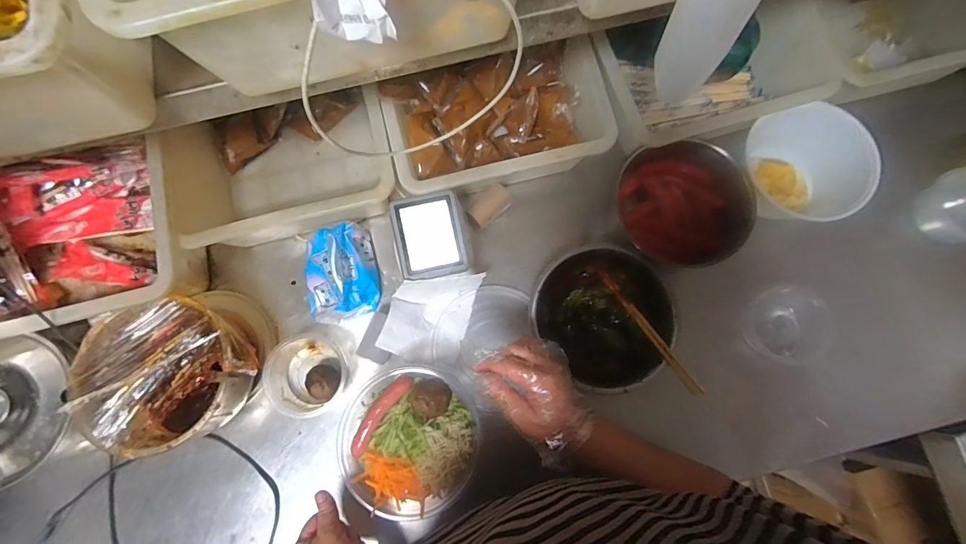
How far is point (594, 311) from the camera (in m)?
0.535
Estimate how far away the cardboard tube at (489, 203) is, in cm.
61.8
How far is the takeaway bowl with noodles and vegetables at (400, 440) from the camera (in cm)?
52.9
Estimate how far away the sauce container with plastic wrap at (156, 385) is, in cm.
54.4
